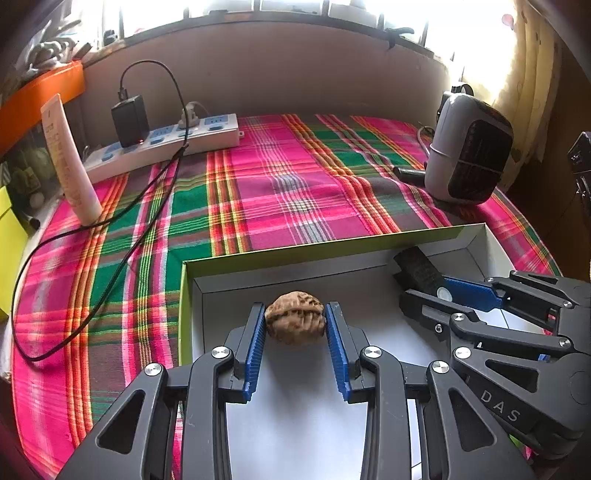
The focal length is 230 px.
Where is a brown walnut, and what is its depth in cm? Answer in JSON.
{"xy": [294, 321], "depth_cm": 10.2}
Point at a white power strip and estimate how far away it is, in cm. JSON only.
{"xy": [163, 146], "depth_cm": 23.1}
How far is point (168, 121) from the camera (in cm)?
35.7
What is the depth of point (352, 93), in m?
0.417
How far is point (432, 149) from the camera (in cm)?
19.5
